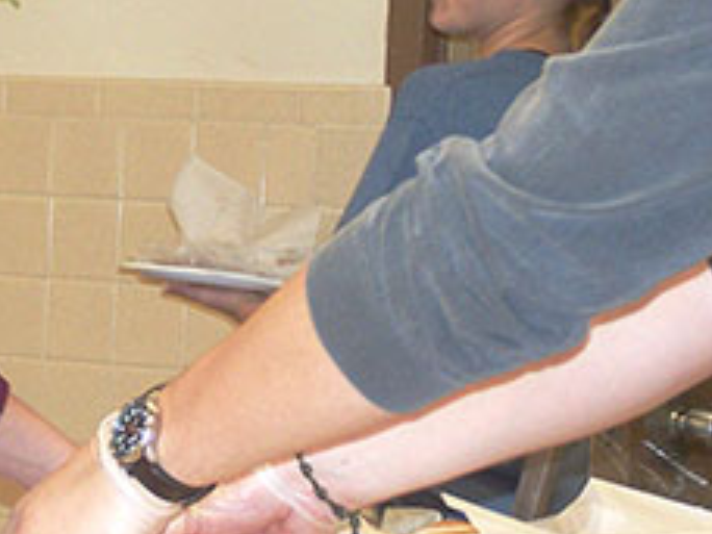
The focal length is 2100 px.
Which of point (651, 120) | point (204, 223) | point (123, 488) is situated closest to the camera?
point (651, 120)

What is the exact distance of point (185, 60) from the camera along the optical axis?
13.6ft

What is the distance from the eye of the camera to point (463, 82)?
3.05m

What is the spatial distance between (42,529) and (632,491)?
94cm

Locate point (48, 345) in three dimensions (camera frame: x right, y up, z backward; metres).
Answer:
(-0.63, -0.16, -4.27)

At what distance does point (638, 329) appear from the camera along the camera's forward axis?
1530 millimetres

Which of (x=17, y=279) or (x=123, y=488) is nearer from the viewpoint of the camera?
(x=123, y=488)

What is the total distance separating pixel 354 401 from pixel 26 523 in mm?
328

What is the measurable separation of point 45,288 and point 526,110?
327 cm

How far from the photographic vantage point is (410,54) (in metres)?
3.93

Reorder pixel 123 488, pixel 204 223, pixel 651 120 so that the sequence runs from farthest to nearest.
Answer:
pixel 204 223 → pixel 123 488 → pixel 651 120

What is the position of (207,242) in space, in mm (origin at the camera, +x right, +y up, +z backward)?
(-249, 42, -3523)

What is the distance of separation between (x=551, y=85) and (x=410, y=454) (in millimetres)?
523

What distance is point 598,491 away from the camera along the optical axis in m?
2.20

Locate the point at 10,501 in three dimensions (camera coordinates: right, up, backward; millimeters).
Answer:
(-709, -481, -4308)

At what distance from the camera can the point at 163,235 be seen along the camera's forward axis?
418cm

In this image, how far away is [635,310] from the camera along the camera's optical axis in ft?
5.02

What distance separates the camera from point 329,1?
402 centimetres

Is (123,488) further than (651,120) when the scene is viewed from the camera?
Yes

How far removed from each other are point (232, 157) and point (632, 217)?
3021 millimetres

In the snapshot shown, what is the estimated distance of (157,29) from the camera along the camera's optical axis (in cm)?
418

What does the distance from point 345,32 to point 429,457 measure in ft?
8.26

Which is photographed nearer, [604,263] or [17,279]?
[604,263]
